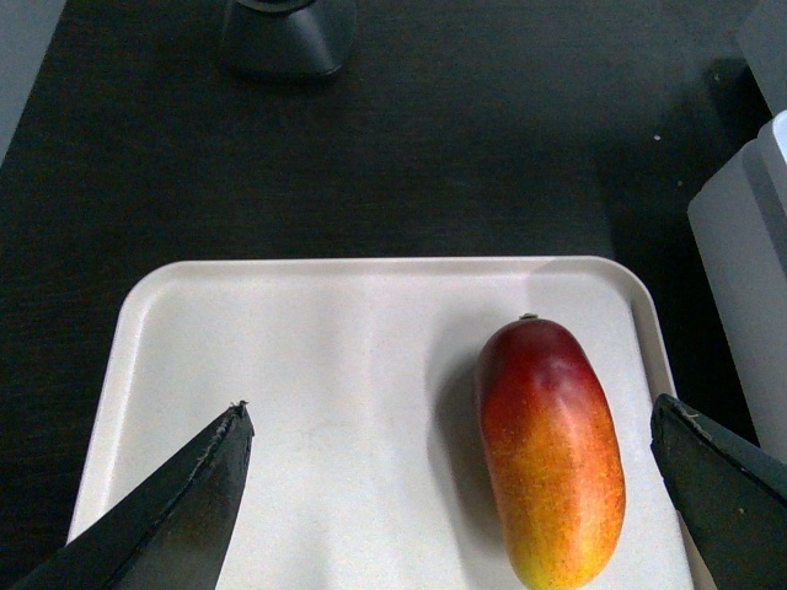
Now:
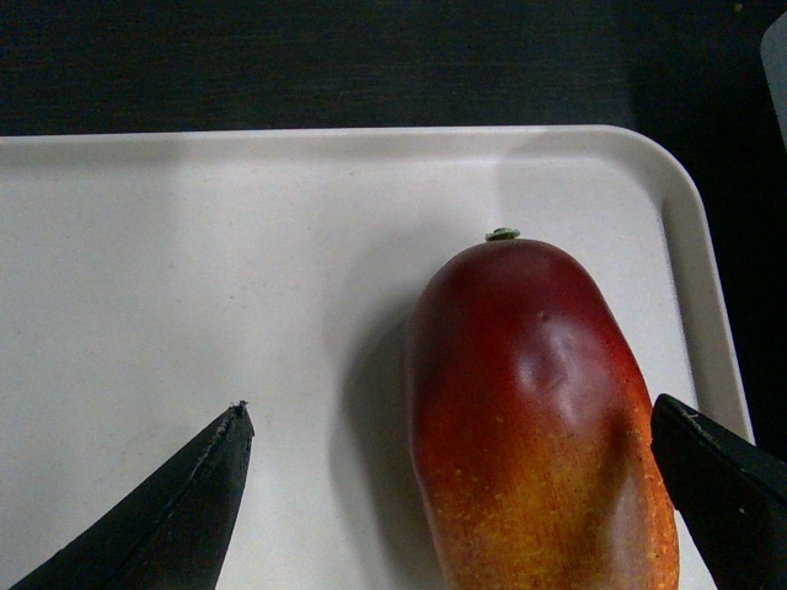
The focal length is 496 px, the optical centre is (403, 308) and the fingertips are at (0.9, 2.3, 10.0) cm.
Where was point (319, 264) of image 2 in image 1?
[421, 333]
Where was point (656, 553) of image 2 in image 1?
[606, 474]
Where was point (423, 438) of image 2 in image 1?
[486, 415]
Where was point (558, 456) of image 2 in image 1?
[554, 419]
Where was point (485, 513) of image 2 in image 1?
[517, 449]
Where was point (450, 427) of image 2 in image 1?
[500, 408]
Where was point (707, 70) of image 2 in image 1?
[661, 222]
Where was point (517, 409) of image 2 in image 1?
[534, 398]
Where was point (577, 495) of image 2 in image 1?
[563, 439]
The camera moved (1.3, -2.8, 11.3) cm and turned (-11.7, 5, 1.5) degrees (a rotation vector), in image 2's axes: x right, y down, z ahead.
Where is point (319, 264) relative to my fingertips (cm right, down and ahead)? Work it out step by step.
In image 1: (421, 333)
Lens distortion: small
With the camera's turn undone = (421, 333) rotated by (11.7, -5, -1.5) degrees = (377, 231)
Disparity in x = 377 - 319 = 58 px
Pixels from centre = 377 - 403 = -26 px
Depth = (focal length * move right - pixels from centre * move ahead) / disparity = (496 * 1.3 - (-26) * 11.3) / 58 = (644.8 - (-293.8)) / 58 = 938.6 / 58 = 16.2 cm
Right of the camera = (x - centre x) * depth / focal length = (319 - 403) * 16.2 / 496 = -2.7 cm
Down from the camera = (y - centre y) * depth / focal length = (264 - 308) * 16.2 / 496 = -1.4 cm
Offset = (right, down, depth) - fingertips = (-2.7, -1.4, 16.2) - (0.9, 2.3, 10.0) = (-3.6, -3.7, 6.2) cm
Would the fingertips close on that exact spot? no
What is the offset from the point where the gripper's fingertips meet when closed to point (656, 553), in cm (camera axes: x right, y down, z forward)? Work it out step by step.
In image 1: (606, 474)
Lens distortion: small
With the camera's turn undone = (606, 474) rotated by (11.7, -5, -1.5) degrees = (552, 360)
Disparity in y = 360 - 553 = -193 px
Pixels from centre = 360 - 308 = 52 px
Depth = (focal length * move down - pixels from centre * move ahead) / disparity = (496 * (-2.8) - 52 * 11.3) / (-193) = (-1388.8 - 587.6) / (-193) = -1976.4 / (-193) = 10.2 cm
Right of the camera = (x - centre x) * depth / focal length = (656 - 403) * 10.2 / 496 = 5.2 cm
Down from the camera = (y - centre y) * depth / focal length = (553 - 308) * 10.2 / 496 = 5.0 cm
Offset = (right, down, depth) - fingertips = (5.2, 5.0, 10.2) - (0.9, 2.3, 10.0) = (4.3, 2.7, 0.2) cm
Would the fingertips close on that exact spot? no
